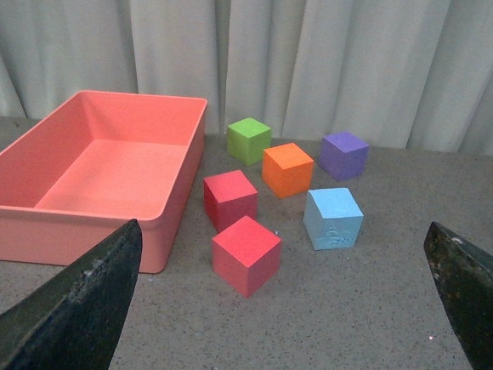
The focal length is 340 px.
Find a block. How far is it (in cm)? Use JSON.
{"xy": [245, 248], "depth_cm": 38.8}
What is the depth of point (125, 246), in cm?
8.6
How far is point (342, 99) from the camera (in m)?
0.688
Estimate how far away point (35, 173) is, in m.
0.507
